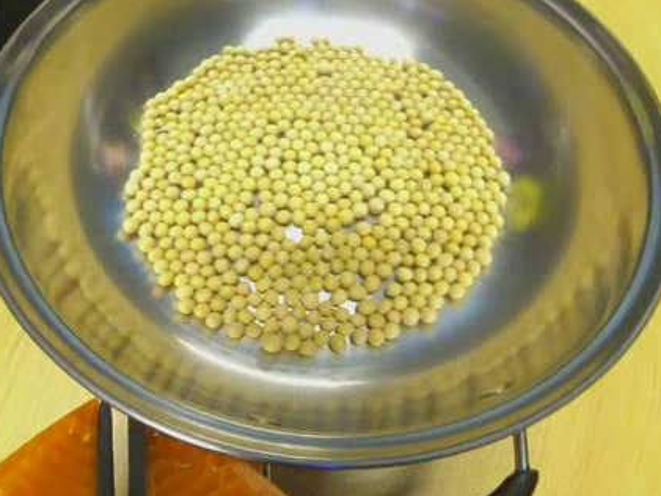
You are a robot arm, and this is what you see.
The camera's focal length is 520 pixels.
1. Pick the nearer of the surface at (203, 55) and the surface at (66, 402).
The surface at (66, 402).
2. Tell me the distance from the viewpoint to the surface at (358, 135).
22.8 cm.
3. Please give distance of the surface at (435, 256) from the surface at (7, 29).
26.2 cm.
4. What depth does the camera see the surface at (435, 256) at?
20.5 cm.
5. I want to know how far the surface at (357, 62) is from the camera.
24.5 cm.
